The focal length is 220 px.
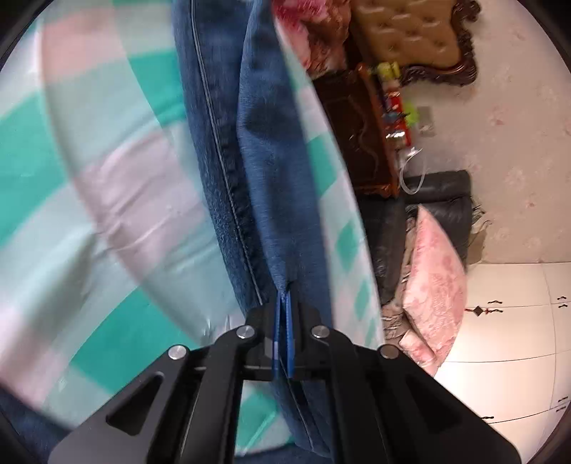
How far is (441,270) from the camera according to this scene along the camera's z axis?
2.199 feet

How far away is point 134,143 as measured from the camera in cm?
8.0

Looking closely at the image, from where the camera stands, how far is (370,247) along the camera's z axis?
683 millimetres

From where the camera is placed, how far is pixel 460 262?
81.0 centimetres

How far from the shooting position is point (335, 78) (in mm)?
617

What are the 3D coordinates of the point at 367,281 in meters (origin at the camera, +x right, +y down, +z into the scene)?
(0.135, 0.075, 0.340)

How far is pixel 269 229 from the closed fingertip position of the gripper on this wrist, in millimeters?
39

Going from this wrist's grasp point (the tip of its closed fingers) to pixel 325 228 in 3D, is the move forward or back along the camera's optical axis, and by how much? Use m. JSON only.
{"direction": "forward", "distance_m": 0.091}

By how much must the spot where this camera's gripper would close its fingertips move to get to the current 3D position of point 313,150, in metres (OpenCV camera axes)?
(0.029, -0.120, 0.079)

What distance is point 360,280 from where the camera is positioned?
12.22 inches

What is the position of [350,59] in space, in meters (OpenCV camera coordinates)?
(0.295, -0.794, 0.728)

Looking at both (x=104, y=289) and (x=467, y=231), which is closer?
(x=104, y=289)

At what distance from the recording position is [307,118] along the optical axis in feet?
0.66

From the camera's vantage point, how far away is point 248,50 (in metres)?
0.12

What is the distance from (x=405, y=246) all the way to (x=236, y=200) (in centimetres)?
83.0

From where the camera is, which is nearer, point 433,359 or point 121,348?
point 121,348

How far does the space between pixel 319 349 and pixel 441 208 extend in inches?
44.14

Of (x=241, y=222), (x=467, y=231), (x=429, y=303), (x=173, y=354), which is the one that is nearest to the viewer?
(x=173, y=354)

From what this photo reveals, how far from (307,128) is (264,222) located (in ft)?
0.41

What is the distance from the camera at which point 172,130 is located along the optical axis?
96 mm

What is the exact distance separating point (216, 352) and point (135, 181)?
80mm

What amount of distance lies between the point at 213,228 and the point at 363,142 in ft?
2.58

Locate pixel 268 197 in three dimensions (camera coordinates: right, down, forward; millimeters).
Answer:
(-10, -23, 133)

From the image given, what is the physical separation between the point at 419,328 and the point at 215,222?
2.730ft

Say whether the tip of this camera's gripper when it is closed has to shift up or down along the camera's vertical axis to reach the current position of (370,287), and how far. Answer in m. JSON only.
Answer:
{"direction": "down", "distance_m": 0.054}

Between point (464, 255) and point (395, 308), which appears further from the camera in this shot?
point (464, 255)

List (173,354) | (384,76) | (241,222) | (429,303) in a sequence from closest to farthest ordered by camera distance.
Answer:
(173,354), (241,222), (429,303), (384,76)
